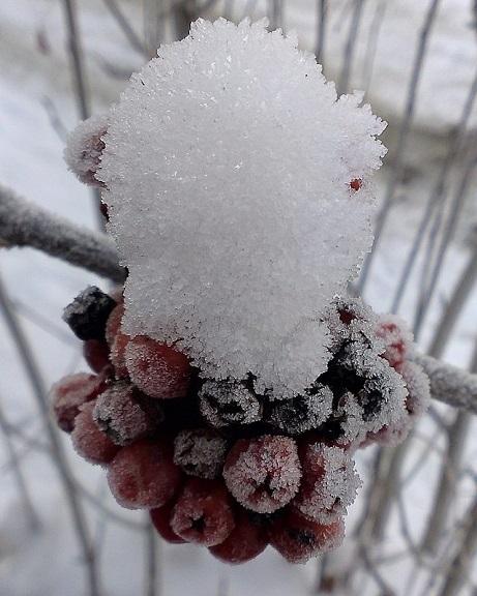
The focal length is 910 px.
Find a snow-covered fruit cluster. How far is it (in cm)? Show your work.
Pixel: (235, 429)
Edges: (58, 423), (403, 436)
Apparent size = √((403 - 58)² + (436 - 423)²) = 345 px
Real size ≈ 3.9 cm
Distance = focal length · real size / apparent size = 910 · 3.9 / 345 = 10.3 cm
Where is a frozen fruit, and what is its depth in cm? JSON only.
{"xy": [263, 472], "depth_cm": 9.7}
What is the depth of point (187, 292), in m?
0.093
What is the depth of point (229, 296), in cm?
9.3
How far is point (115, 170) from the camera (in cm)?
9.3
